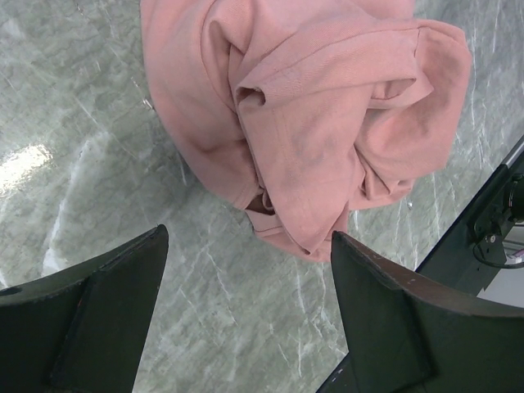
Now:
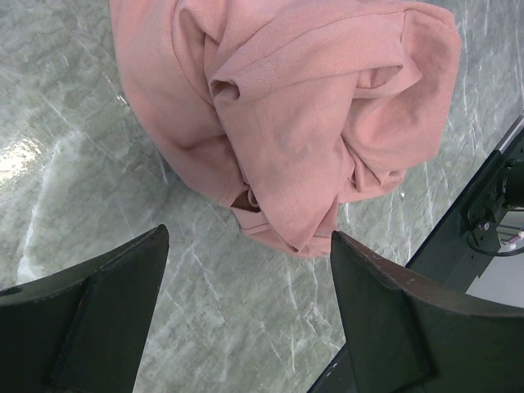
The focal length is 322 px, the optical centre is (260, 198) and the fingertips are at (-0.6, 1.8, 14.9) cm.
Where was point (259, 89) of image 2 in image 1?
[283, 96]
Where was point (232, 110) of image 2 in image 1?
[254, 115]
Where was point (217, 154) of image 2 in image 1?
[235, 158]
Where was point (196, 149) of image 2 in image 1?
[216, 152]
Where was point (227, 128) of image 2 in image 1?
[247, 132]
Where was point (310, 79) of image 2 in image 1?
[329, 89]
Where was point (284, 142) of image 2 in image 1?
[301, 147]
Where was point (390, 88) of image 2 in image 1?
[402, 100]
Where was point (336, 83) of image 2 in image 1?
[352, 93]
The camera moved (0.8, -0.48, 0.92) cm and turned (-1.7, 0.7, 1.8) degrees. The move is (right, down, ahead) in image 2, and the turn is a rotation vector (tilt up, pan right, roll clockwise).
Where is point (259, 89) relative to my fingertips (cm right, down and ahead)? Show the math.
In image 1: (283, 96)
Lens distortion: small
With the camera's turn undone = (283, 96) rotated by (1.7, -0.7, -1.8) degrees = (276, 85)
Disparity in x = 276 − 259 = 17 px
Pixels from centre = 276 − 260 = 16 px
Depth = (focal length × move right − pixels from centre × move ahead) / disparity = (322 × 0.8 − 16 × 0.92) / 17 = (257.6 − 14.72) / 17 = 242.88 / 17 = 14.3 cm
Right of the camera = (x − centre x) × depth / focal length = (259 − 260) × 14.3 / 322 = 0.0 cm
Down from the camera = (y − centre y) × depth / focal length = (89 − 198) × 14.3 / 322 = -4.8 cm
From the fingertips = (right, down, depth) − fingertips = (0.0, -4.8, 14.3) − (-0.6, 1.8, 14.9) = (0.6, -6.6, -0.6) cm
Would closing now pinch that exact spot? no
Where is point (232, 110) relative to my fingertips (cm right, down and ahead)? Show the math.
In image 1: (254, 115)
Lens distortion: small
With the camera's turn undone = (254, 115) rotated by (1.7, -0.7, -1.8) degrees = (247, 105)
Disparity in x = 247 − 232 = 15 px
Pixels from centre = 247 − 260 = -13 px
Depth = (focal length × move right − pixels from centre × move ahead) / disparity = (322 × 0.8 − (-13) × 0.92) / 15 = (257.6 − (-11.96)) / 15 = 269.56 / 15 = 18.0 cm
Right of the camera = (x − centre x) × depth / focal length = (232 − 260) × 18.0 / 322 = -1.6 cm
Down from the camera = (y − centre y) × depth / focal length = (110 − 198) × 18.0 / 322 = -4.9 cm
From the fingertips = (right, down, depth) − fingertips = (-1.6, -4.9, 18.0) − (-0.6, 1.8, 14.9) = (-1.0, -6.7, 3.1) cm
Would closing now pinch that exact spot? no
